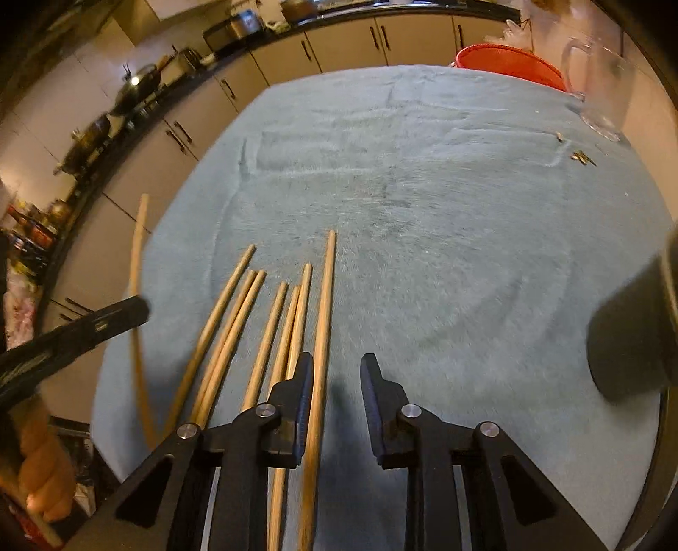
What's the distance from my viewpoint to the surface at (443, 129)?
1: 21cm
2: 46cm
1
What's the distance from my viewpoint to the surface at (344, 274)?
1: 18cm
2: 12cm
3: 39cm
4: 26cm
1
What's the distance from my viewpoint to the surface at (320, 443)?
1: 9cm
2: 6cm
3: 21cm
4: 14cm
4
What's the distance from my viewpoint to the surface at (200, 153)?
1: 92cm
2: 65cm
1
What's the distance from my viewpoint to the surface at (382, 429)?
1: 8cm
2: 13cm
1
